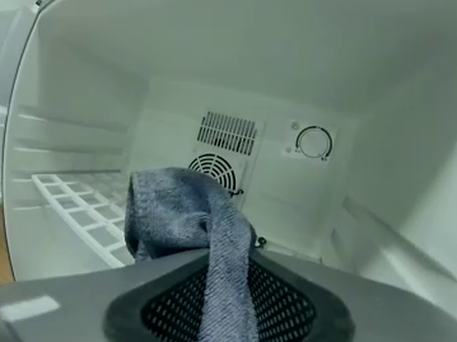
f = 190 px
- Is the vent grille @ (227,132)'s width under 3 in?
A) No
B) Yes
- B
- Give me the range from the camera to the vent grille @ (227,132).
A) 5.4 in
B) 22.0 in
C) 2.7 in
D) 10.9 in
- D
